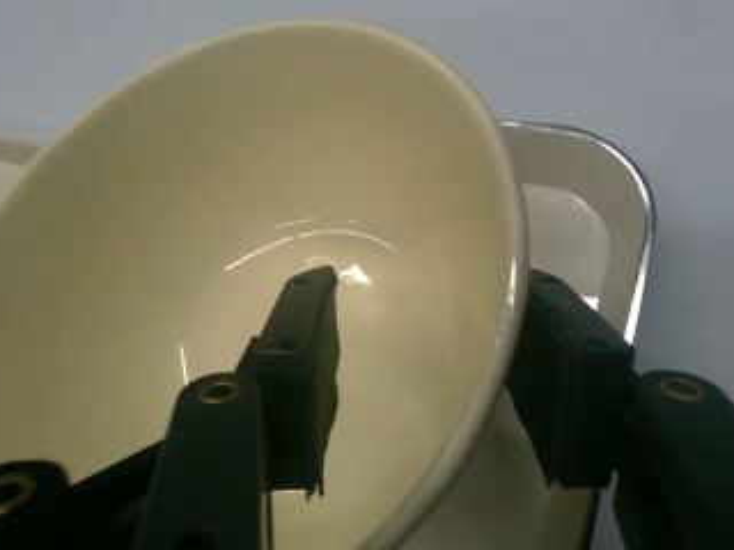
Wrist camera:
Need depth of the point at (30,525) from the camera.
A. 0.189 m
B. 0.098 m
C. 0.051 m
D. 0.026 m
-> C
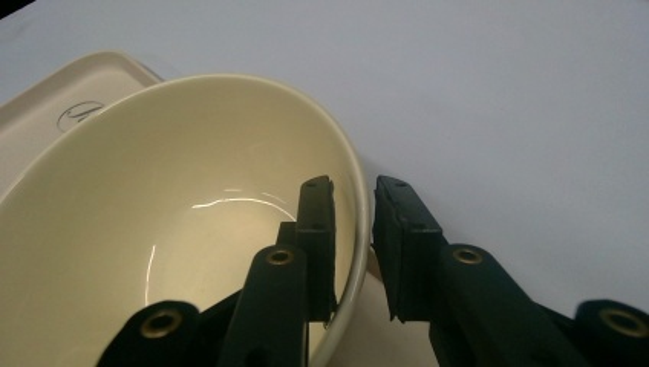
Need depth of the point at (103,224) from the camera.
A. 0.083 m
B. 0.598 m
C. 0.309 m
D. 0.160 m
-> D
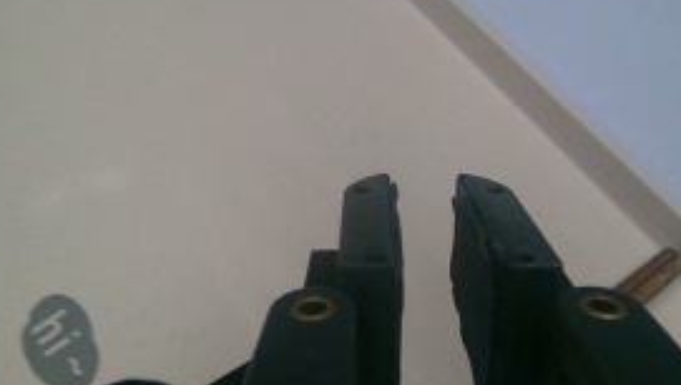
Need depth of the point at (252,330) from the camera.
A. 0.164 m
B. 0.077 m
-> A
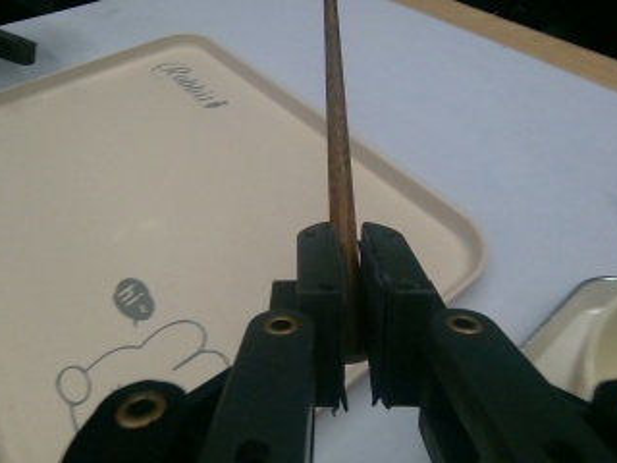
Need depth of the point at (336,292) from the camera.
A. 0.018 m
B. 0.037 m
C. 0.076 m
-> C
